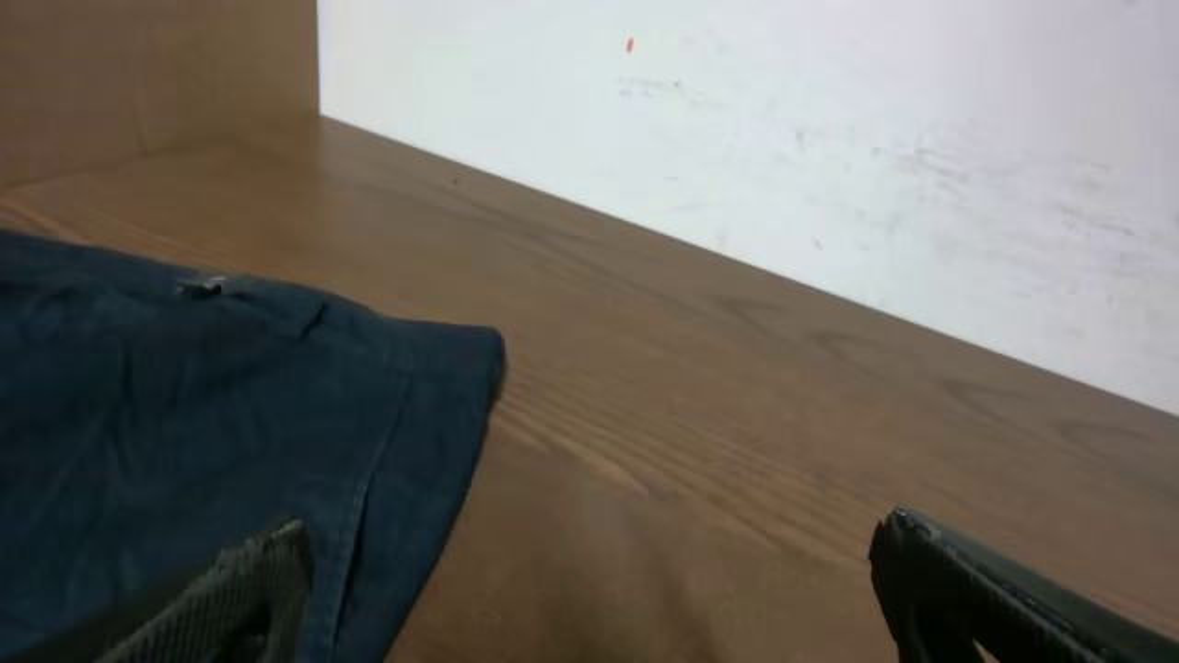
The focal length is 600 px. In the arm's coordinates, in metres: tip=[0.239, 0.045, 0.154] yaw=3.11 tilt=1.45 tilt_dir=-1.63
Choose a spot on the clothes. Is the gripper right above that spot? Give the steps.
Clothes: pixel (166, 424)
Where the gripper would land: below the picture
Error right in the picture ≈ -0.168 m
Error up in the picture ≈ 0.145 m
Picture right, in the arm's axes = (cos(yaw), sin(yaw)) = (cos(3.11), sin(3.11)) = (-1.000, 0.032)
Picture up, in the arm's axes = (-sin(yaw), cos(yaw)) = (-0.032, -1.000)
Move = error right × picture right + error up × picture up = -0.168 × (-1.000, 0.032) + 0.145 × (-0.032, -1.000) = (0.163, -0.150) m
Target = tip + move = (0.239, 0.045) + (0.163, -0.150) = (0.402, -0.105) m
Length of the move = √(0.163² + (-0.150)²) = 0.222 m
Lined up (within 0.02 m)? 0.222 ≥ 0.02, so no
